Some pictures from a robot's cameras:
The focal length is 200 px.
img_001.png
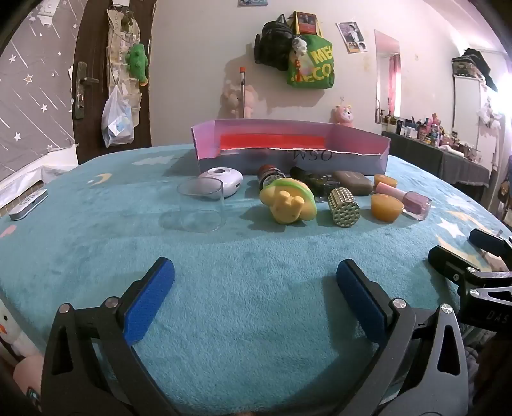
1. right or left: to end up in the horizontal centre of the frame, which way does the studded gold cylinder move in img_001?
Left.
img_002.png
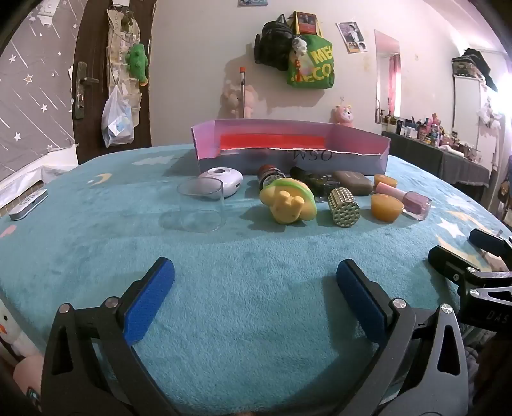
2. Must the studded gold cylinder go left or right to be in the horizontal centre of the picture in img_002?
Left.
